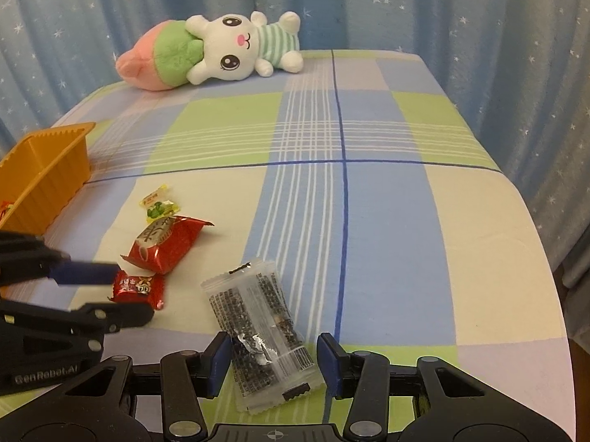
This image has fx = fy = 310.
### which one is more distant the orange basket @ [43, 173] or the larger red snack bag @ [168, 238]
The orange basket.

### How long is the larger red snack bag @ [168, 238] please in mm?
51 mm.

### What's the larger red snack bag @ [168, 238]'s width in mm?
35 mm.

